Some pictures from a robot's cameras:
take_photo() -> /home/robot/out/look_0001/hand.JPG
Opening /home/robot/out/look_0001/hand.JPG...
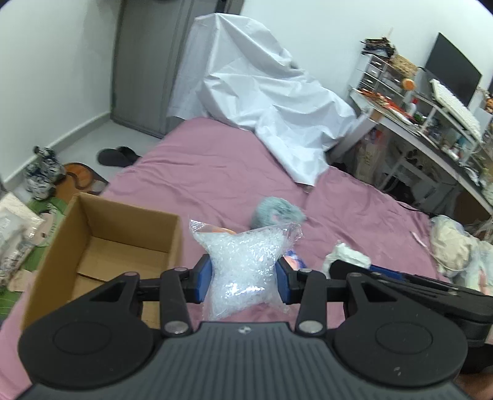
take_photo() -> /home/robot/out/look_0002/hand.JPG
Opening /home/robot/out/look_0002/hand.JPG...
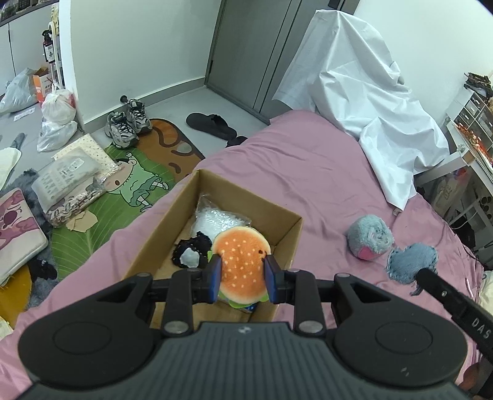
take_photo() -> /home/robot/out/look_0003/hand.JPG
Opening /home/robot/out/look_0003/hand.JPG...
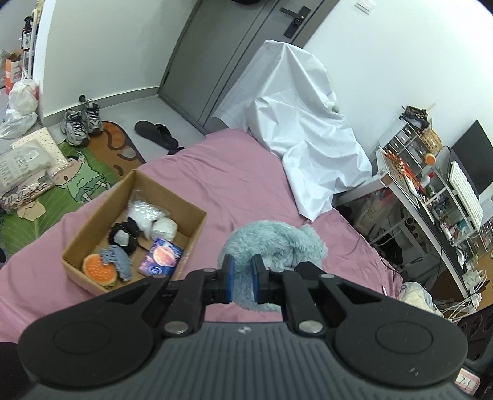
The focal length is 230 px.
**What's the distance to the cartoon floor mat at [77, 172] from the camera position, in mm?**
around 821 mm

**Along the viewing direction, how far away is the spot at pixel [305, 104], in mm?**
around 847 mm

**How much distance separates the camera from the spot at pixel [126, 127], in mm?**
around 1139 mm

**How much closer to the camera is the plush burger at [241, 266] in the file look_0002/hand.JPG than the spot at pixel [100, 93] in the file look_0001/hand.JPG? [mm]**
982 mm

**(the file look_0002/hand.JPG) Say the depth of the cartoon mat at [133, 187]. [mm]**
around 854 mm

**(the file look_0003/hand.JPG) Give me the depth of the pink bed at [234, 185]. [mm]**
around 579 mm

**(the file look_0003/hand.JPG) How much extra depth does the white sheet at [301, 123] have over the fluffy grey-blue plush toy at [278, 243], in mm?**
around 677 mm

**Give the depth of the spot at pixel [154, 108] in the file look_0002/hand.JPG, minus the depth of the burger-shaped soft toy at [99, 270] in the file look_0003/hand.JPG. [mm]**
914 mm

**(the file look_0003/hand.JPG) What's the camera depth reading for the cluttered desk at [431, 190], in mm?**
around 808 mm

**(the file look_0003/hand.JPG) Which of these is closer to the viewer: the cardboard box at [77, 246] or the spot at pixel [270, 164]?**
the cardboard box at [77, 246]

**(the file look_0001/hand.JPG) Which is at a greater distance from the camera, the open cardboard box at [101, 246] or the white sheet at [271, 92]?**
the white sheet

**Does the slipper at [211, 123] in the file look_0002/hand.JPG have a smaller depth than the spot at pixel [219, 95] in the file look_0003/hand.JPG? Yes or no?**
yes

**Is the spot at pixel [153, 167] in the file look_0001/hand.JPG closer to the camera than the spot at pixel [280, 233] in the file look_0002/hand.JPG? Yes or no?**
no

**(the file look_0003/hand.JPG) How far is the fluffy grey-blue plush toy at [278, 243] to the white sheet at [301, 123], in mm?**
around 788 mm

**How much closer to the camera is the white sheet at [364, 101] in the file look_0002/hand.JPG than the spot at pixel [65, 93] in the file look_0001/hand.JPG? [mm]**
211 mm

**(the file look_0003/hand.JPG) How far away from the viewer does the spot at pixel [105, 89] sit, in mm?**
around 1055 mm

